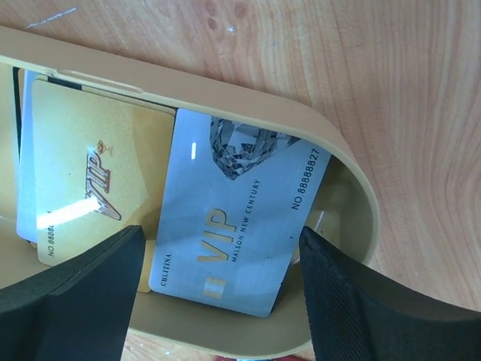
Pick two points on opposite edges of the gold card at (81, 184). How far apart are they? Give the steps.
Actual span ~ 5.3 cm
Opposite edges: (35, 177), (162, 196)
Apparent span = sqrt((162 - 35)**2 + (196 - 177)**2) = 128 px
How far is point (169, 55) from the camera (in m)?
0.144
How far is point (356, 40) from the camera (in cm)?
13.4
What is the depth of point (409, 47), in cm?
13.3
